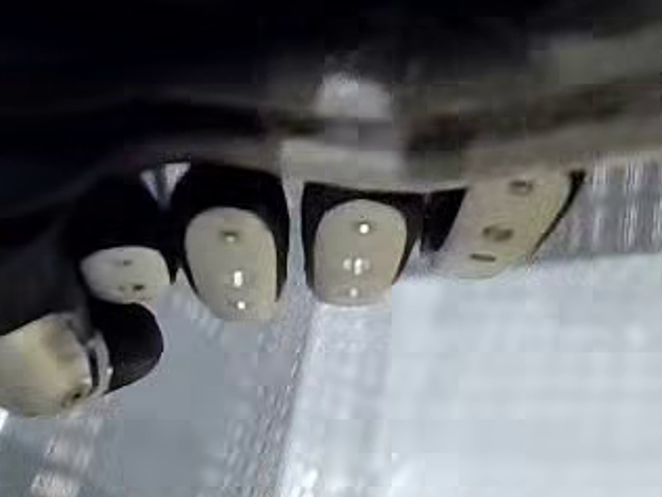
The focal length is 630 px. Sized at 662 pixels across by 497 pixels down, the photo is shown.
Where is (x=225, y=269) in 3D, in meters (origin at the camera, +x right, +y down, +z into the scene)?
(-0.015, 0.003, 0.087)

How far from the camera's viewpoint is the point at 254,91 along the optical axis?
64 millimetres

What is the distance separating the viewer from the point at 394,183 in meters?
0.068

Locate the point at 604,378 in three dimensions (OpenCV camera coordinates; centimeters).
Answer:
(14.2, 6.9, 35.0)

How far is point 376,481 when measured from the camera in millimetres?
350

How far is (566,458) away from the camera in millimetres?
335

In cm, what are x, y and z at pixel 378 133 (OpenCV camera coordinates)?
(0.4, -1.1, 6.6)

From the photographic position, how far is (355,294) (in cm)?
10.0

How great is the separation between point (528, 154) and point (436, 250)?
1.32 inches

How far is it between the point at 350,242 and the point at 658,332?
1.031 feet

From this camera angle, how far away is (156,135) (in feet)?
0.215

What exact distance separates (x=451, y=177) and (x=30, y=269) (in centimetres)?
4.7

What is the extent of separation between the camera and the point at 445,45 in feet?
0.202

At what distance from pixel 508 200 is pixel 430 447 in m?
0.300

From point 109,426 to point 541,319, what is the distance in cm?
25.3

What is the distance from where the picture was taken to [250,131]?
0.066 meters

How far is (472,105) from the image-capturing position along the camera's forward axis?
0.064m

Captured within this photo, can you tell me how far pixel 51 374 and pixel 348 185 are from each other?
48mm
